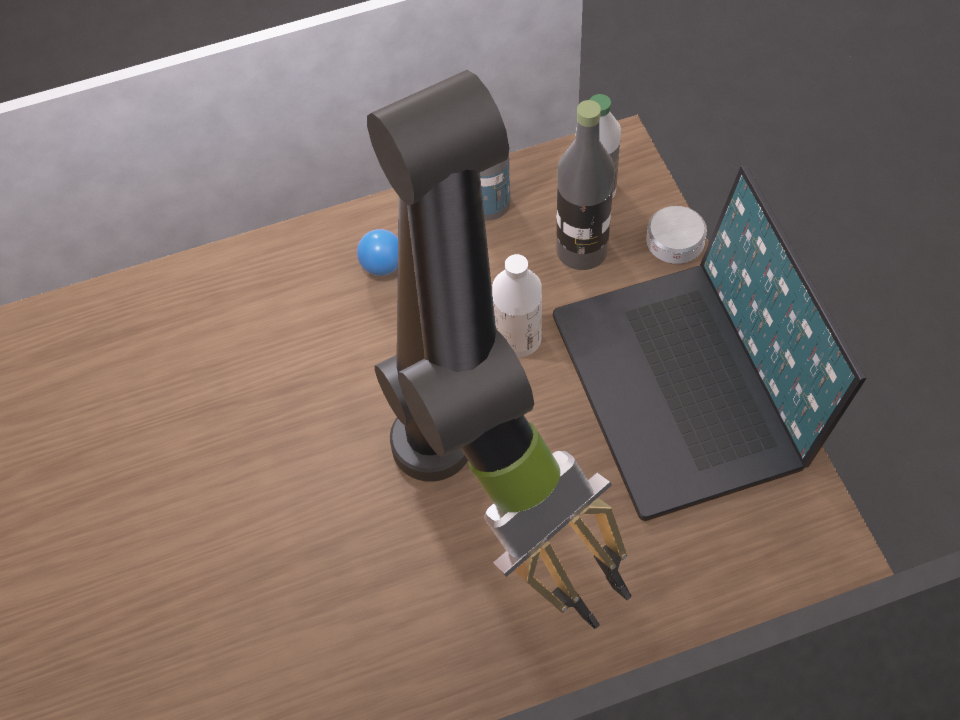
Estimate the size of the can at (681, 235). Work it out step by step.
Real span ≈ 8.4 cm
Opposite edges: (647, 235), (706, 235)
Span in the image = 706 − 647 = 59 px
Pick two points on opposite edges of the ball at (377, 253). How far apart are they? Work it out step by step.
Real span ≈ 6.5 cm
Opposite edges: (377, 229), (377, 275)
Span in the image = 275 − 229 = 46 px
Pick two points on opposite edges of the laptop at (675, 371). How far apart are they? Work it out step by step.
Real span ≈ 34.1 cm
Opposite edges: (596, 416), (817, 292)
Span in the image = √((817 − 596)² + (416 − 292)²) = 253 px
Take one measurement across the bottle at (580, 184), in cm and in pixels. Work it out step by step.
Real span ≈ 7.4 cm
Opposite edges: (557, 183), (612, 186)
Span in the image = √((612 − 557)² + (186 − 183)²) = 55 px
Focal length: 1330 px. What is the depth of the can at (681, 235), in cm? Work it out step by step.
Depth = focal length × real span / span in the image = 1330 × 8.4 / 59 = 189.4 cm
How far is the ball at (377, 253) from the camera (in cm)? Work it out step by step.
Depth = focal length × real span / span in the image = 1330 × 6.5 / 46 = 187.9 cm
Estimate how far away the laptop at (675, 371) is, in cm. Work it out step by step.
Depth = focal length × real span / span in the image = 1330 × 34.1 / 253 = 179.3 cm
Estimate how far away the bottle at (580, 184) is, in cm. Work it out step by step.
Depth = focal length × real span / span in the image = 1330 × 7.4 / 55 = 178.9 cm
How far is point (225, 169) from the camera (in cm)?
224.0
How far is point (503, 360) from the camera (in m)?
1.123
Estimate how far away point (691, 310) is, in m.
1.869
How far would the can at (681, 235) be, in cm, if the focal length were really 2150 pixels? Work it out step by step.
Depth = focal length × real span / span in the image = 2150 × 8.4 / 59 = 306.1 cm
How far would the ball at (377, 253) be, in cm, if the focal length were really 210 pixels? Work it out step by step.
Depth = focal length × real span / span in the image = 210 × 6.5 / 46 = 29.7 cm
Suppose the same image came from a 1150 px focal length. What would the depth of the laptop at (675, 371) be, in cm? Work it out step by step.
Depth = focal length × real span / span in the image = 1150 × 34.1 / 253 = 155.0 cm
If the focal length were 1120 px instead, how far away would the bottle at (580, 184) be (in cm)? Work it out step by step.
Depth = focal length × real span / span in the image = 1120 × 7.4 / 55 = 150.7 cm
